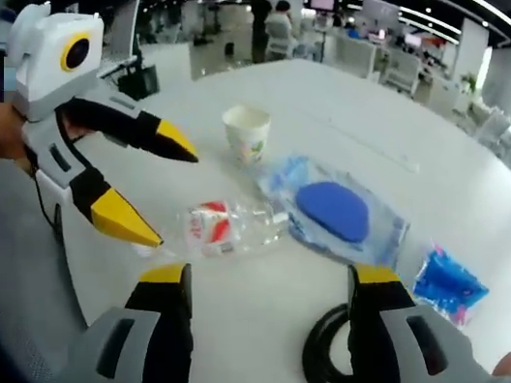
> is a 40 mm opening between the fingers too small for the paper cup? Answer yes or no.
Yes
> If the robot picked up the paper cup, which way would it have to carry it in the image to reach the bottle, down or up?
down
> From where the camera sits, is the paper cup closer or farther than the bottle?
farther
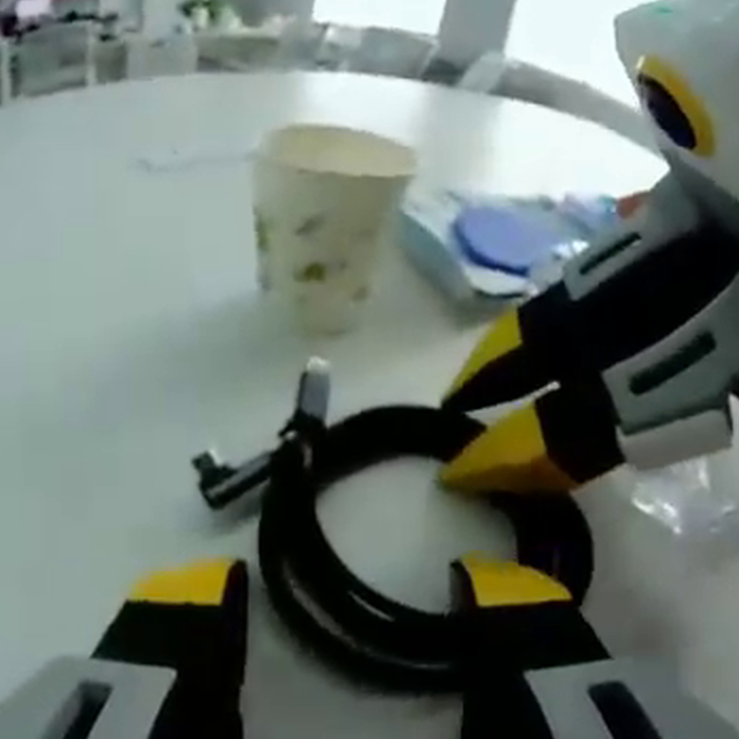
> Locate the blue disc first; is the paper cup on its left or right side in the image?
left
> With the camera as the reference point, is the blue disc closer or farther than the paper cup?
farther
